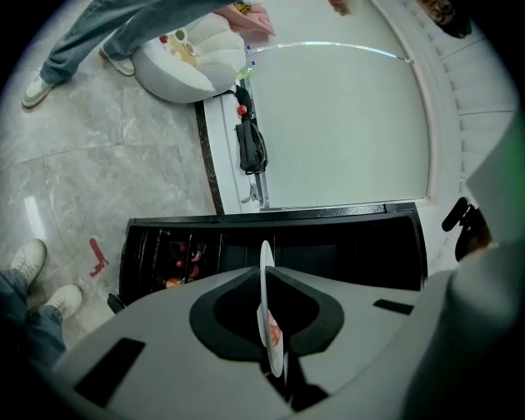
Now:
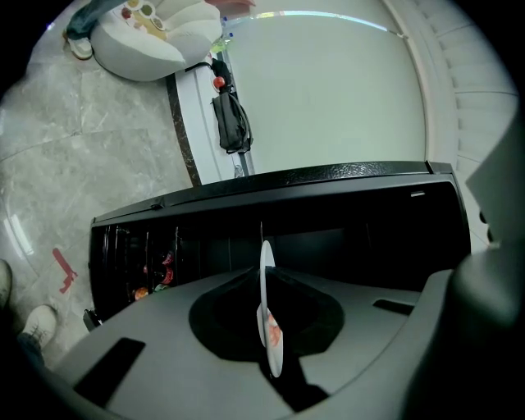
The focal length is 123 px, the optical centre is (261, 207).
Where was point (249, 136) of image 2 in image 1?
[265, 159]
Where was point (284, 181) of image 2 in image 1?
[285, 216]
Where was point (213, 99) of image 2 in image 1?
[237, 126]
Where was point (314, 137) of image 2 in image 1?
[322, 162]
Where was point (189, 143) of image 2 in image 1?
[212, 161]
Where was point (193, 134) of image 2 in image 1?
[217, 153]
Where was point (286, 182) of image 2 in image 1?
[287, 217]
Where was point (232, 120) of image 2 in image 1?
[252, 146]
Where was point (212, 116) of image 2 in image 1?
[235, 141]
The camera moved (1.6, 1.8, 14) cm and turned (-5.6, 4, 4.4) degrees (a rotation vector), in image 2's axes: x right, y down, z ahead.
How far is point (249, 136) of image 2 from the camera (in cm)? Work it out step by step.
In image 1: (265, 159)
Lens distortion: too large to triangulate
Depth by eye ≈ 87.5 cm
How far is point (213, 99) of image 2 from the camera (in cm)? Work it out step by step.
In image 1: (237, 126)
Lens distortion: too large to triangulate
Depth by eye ≈ 63.9 cm
